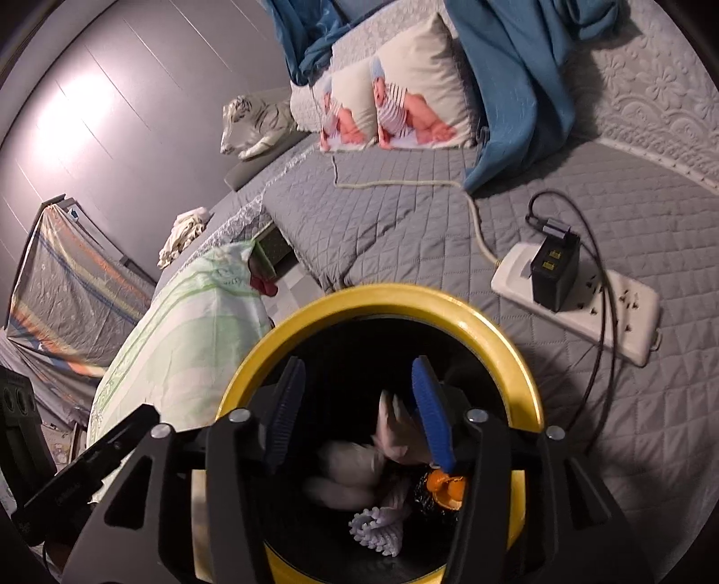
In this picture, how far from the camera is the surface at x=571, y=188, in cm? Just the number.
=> 33.0
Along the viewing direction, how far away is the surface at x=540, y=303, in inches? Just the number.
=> 8.9
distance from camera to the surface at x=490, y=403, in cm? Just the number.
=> 17.4
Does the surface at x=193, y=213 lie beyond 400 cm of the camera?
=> nope
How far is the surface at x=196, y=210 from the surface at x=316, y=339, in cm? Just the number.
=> 188.1
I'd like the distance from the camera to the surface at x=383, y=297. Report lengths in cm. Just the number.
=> 23.6
